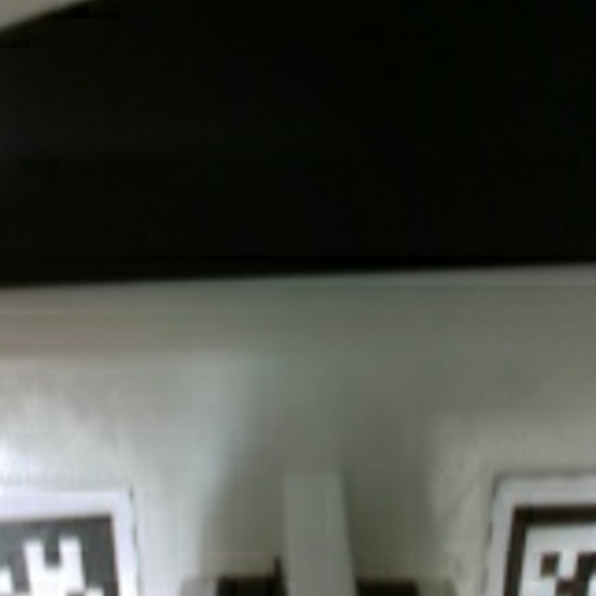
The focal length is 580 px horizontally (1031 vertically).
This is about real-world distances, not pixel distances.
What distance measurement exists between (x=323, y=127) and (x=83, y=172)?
0.035 meters

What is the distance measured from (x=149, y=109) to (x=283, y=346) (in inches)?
1.12

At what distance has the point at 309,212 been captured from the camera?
0.282 feet

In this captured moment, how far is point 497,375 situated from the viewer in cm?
7.2

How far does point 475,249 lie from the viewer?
0.089 m

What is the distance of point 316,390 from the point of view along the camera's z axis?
71 mm

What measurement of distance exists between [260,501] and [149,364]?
17 millimetres

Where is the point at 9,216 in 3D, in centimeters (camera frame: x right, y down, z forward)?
(-4.2, -0.7, 8.4)

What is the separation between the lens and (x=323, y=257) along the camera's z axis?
0.289 feet

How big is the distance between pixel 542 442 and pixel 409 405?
0.67 inches

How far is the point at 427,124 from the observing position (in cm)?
8.4

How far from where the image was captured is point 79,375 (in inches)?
2.72

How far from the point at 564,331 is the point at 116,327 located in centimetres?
5.5

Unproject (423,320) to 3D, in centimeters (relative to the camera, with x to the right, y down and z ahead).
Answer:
(1.5, 0.2, 7.3)

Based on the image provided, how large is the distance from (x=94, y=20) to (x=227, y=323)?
30 millimetres

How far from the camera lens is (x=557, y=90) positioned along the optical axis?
83 millimetres

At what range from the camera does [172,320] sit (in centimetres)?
7.2

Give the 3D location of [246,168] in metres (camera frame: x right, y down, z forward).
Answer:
(-0.007, -0.011, 0.084)
